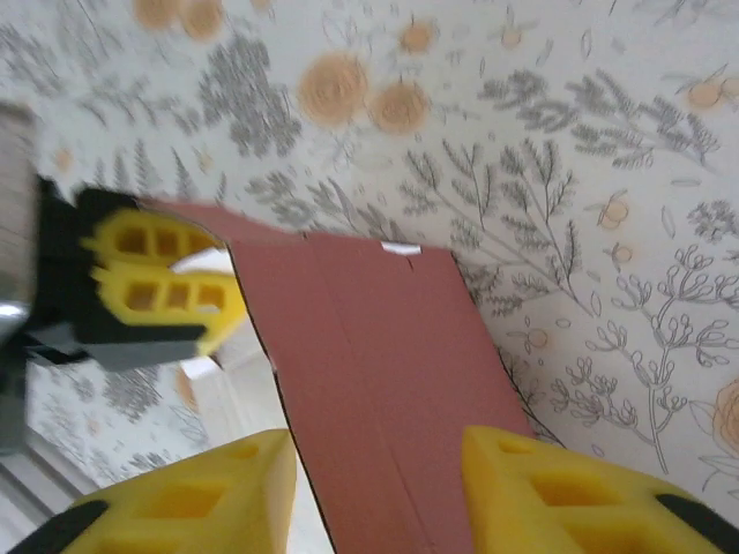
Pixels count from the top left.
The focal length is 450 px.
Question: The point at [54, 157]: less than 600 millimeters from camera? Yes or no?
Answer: yes

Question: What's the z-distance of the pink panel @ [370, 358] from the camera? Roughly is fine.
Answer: 125 millimeters

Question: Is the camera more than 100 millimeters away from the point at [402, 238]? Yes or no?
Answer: yes

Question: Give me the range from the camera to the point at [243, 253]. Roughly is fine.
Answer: 101 millimeters

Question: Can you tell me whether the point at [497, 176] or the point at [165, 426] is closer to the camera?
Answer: the point at [497, 176]

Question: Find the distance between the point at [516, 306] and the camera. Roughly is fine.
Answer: 222 millimeters

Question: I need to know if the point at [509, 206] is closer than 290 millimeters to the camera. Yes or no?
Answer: yes

